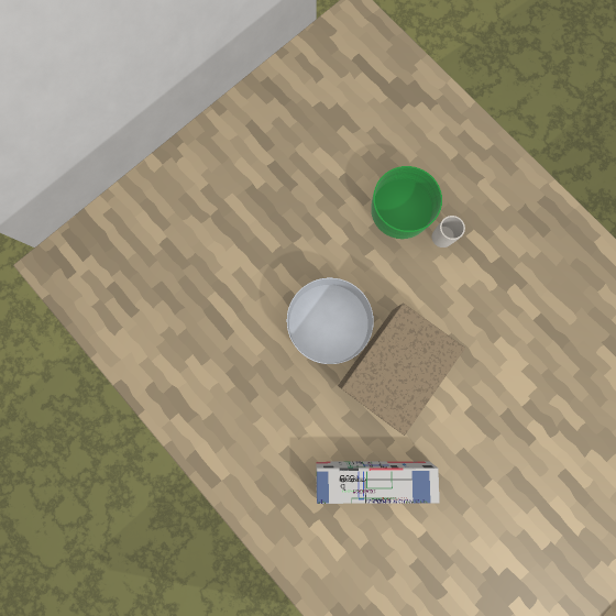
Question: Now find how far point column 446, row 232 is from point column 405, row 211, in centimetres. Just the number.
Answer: 7

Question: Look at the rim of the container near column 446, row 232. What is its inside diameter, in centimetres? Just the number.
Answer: 3

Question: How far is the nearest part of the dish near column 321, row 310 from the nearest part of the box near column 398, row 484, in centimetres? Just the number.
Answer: 14

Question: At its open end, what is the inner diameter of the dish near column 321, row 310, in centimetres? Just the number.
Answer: 12

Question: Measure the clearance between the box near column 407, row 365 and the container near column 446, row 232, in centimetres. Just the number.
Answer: 12

